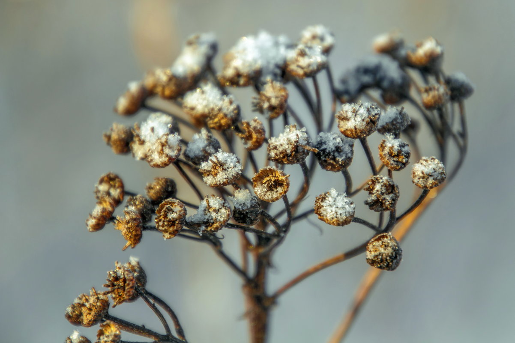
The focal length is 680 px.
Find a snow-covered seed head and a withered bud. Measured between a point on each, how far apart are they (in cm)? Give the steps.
Snow-covered seed head: pixel (157, 140), depth ~ 14.5 cm
Withered bud: pixel (87, 309), depth ~ 14.2 cm
Offset in the image plane ~ 3.8 cm
Depth offset = 14.5 - 14.2 = 0.3 cm
Total distance = sqrt(offset in the image plane**2 + depth offset**2) = sqrt(3.8**2 + 0.3**2) = 3.8 cm
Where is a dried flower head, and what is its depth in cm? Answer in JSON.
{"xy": [357, 119], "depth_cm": 14.1}
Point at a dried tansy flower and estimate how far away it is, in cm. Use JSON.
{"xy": [334, 208], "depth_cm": 13.9}
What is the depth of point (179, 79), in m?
0.174
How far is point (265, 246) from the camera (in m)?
0.171
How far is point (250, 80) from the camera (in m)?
0.160
